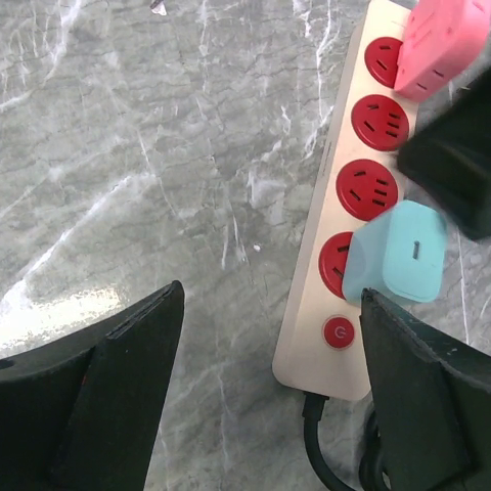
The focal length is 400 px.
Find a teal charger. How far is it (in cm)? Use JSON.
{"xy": [396, 255], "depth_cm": 16.7}
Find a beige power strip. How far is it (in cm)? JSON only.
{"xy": [319, 355], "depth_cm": 19.7}
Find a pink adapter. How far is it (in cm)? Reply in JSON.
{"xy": [446, 33], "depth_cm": 20.5}
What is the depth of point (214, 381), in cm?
20.6
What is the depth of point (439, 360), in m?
0.081
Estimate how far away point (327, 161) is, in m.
0.233
